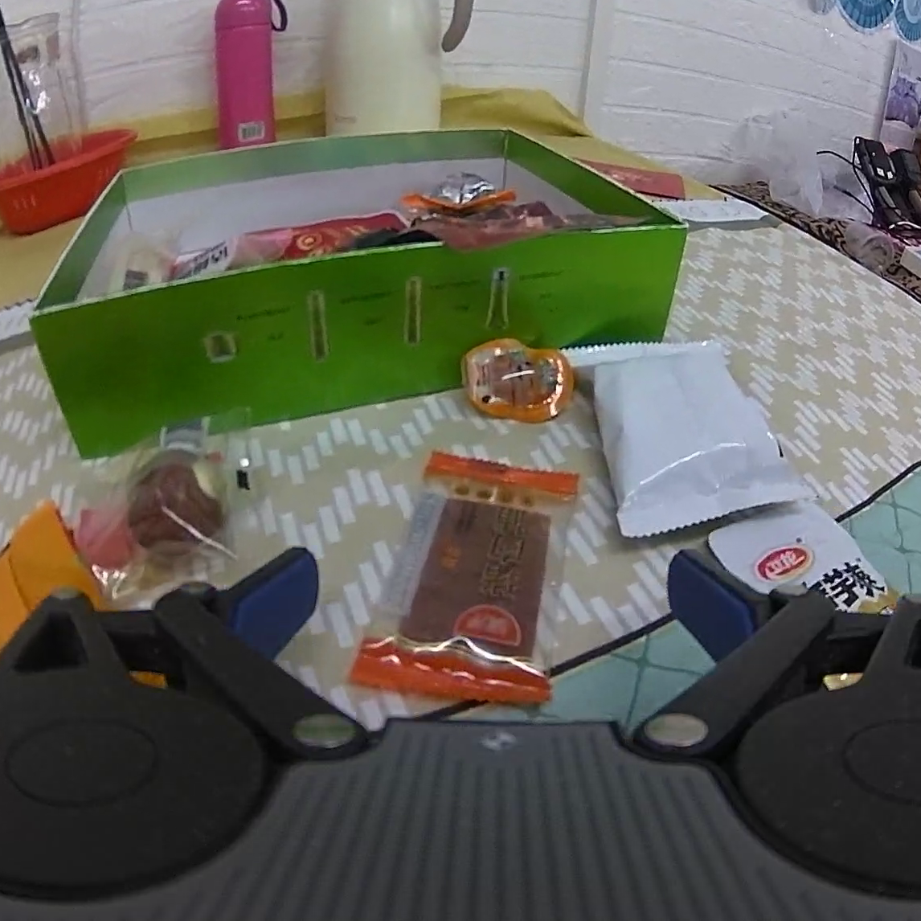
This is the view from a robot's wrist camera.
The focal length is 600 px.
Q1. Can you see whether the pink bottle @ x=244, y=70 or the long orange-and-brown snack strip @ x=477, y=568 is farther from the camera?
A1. the pink bottle

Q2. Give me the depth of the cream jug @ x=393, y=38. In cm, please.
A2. 53 centimeters

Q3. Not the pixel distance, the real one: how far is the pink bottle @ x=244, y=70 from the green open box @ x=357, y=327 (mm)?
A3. 486 millimeters

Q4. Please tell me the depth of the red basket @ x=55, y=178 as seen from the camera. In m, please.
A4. 0.39 meters

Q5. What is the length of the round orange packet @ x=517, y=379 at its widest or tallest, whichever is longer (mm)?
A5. 48 millimeters

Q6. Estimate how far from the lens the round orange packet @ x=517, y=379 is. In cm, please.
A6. 25 centimeters

